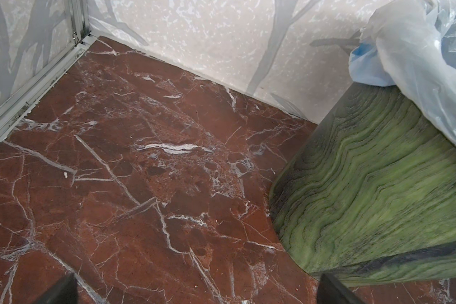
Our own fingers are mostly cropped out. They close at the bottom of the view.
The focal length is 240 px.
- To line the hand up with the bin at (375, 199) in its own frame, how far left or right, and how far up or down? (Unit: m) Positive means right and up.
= (+0.160, -0.042)
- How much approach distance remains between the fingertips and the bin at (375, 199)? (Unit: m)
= 0.109
